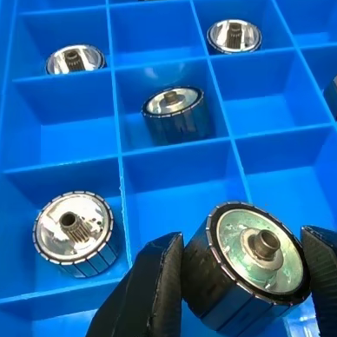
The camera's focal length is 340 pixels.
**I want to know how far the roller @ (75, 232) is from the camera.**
13.3 cm

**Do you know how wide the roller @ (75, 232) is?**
3.0 cm

